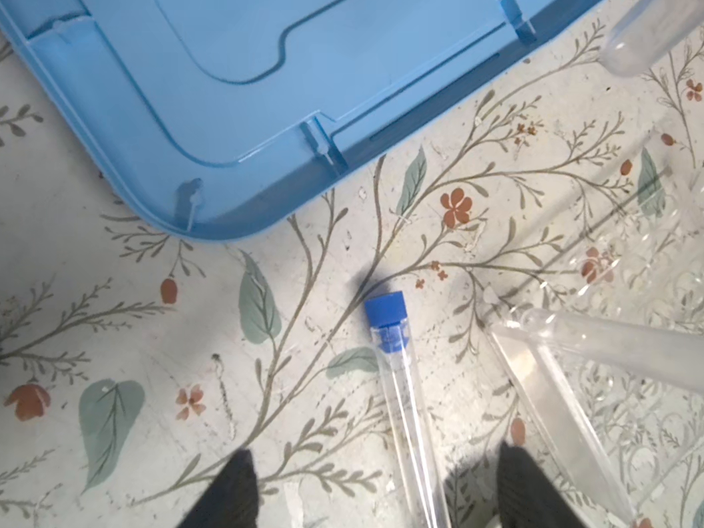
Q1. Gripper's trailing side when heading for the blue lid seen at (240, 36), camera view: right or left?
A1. right

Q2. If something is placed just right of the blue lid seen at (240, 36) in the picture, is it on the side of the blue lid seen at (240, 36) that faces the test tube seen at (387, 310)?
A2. yes

